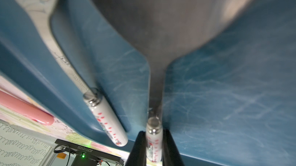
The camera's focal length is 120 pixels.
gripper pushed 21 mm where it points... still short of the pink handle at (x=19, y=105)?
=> yes
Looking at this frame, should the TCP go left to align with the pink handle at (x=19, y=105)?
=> yes
